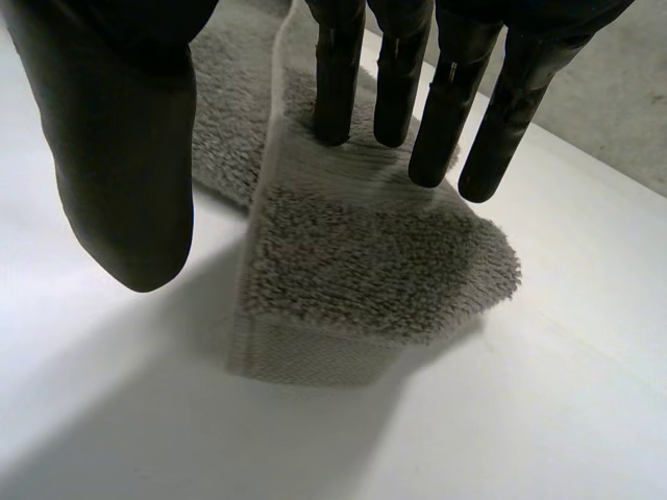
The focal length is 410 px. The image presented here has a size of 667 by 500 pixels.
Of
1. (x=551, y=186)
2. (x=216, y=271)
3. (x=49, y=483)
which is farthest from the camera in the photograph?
(x=551, y=186)

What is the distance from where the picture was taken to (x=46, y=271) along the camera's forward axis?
0.13m

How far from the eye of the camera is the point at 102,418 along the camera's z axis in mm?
109

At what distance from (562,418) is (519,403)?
21 millimetres

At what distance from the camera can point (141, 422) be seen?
4.39 inches

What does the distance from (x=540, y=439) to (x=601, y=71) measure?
64.4 centimetres

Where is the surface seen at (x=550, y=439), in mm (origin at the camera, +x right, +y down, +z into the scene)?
(86, 75, 158)

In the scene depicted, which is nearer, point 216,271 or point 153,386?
point 153,386

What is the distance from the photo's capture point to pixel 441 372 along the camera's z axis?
16.1 cm

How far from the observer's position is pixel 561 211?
358 mm

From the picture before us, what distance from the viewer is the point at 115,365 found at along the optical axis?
0.12m

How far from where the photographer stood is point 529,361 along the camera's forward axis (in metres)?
0.19

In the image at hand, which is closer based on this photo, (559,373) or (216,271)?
(216,271)

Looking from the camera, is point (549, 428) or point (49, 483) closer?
point (49, 483)

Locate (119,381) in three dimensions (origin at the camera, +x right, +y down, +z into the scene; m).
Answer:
(-0.060, 0.038, 0.116)

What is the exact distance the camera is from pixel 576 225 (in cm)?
34.6

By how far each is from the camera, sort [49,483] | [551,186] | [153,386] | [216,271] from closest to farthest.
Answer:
[49,483], [153,386], [216,271], [551,186]

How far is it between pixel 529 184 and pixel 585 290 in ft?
0.51

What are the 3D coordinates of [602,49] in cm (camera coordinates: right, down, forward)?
(39.7, -28.7, 59.1)

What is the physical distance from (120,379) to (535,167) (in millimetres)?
451

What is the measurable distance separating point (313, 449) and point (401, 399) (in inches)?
1.52

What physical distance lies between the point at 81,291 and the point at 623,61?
0.73 meters

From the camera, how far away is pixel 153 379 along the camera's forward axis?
0.12 m
